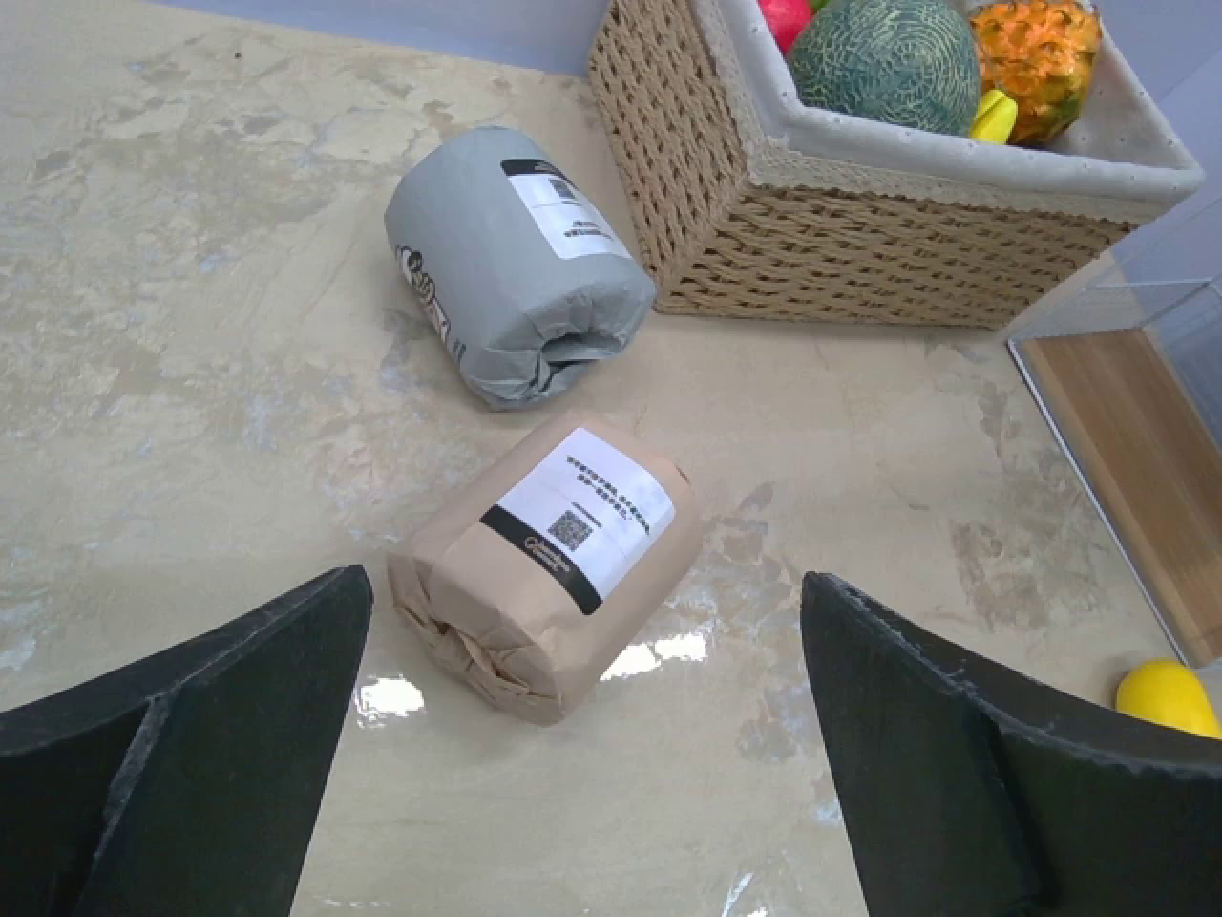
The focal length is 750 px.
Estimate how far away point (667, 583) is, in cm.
34.3
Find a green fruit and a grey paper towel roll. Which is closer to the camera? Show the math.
Green fruit: pixel (892, 62), depth: about 40.5 cm
Grey paper towel roll: pixel (531, 291), depth: about 36.6 cm
Compare the depths: 36.6 < 40.5
Closer: grey paper towel roll
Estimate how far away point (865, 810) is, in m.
0.11
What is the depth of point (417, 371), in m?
0.43
